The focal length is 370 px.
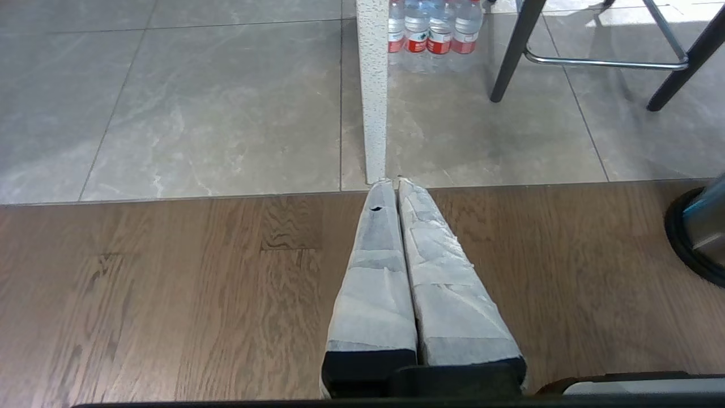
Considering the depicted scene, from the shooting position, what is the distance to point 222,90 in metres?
1.025

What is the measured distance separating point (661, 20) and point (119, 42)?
1.492 meters

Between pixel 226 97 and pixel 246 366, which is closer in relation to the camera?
pixel 246 366

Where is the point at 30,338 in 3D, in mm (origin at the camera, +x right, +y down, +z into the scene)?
(-647, 251, 725)

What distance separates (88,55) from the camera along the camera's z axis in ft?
3.678

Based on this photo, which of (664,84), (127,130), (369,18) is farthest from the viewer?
(127,130)

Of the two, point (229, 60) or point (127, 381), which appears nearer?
point (127, 381)

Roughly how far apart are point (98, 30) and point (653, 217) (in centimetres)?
163.7

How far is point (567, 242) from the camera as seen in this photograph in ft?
2.504

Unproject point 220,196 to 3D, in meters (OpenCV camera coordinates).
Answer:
(-0.322, -0.033, 0.854)

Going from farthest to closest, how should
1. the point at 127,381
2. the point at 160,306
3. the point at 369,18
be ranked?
the point at 160,306, the point at 127,381, the point at 369,18

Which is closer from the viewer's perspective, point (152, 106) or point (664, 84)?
point (664, 84)

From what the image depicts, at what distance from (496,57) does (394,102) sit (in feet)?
1.113

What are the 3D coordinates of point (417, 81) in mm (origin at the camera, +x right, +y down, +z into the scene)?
(159, -354, 1004)

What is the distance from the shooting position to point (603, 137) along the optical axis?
88.1 centimetres

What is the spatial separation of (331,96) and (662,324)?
0.891 metres

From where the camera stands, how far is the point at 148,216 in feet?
2.743

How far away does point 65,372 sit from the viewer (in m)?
0.691

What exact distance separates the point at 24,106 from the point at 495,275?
1.311 meters

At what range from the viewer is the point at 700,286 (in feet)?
2.324

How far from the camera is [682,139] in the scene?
867 millimetres

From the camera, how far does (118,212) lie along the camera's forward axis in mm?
846

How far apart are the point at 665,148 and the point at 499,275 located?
1.761 ft
